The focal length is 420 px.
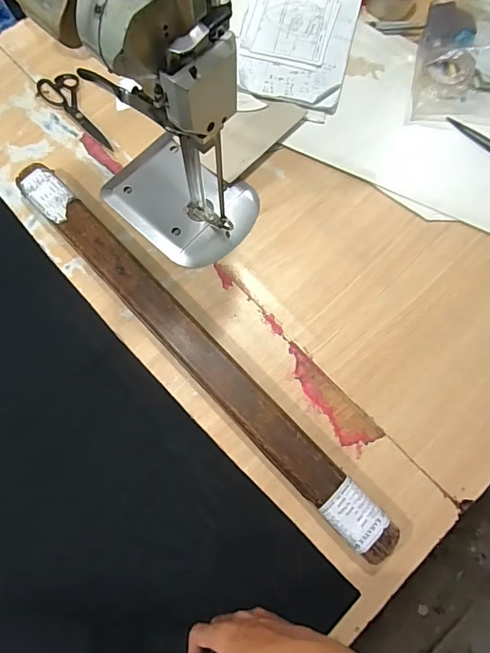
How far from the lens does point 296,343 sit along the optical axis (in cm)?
68.0

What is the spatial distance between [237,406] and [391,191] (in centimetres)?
47.9

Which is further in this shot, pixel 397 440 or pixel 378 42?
pixel 378 42

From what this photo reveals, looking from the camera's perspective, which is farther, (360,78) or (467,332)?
(360,78)

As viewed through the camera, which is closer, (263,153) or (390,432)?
(390,432)

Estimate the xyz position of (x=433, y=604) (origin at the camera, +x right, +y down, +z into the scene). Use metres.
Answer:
(0.550, 0.815, 1.285)

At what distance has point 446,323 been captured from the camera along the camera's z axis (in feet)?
2.257

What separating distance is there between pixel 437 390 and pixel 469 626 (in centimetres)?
93.0

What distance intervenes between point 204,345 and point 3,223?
426 millimetres

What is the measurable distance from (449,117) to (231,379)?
0.640 meters

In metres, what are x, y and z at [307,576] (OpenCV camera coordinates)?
(0.086, 0.348, 0.599)

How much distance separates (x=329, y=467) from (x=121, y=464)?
0.302 m

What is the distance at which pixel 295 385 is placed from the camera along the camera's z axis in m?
0.660

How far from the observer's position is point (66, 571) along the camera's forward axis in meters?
0.570

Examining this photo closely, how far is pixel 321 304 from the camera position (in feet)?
2.277

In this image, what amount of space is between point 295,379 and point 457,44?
2.376 ft

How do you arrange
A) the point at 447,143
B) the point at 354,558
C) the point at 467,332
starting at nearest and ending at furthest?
the point at 354,558 < the point at 467,332 < the point at 447,143

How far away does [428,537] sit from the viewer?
614mm

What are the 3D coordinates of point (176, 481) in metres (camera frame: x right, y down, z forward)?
(-0.104, 0.232, 0.631)

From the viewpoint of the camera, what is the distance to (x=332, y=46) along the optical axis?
80.6 centimetres

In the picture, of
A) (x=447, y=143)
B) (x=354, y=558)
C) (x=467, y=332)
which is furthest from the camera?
(x=447, y=143)

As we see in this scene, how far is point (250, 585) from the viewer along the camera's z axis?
59.6 centimetres

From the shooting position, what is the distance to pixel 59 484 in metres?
0.590
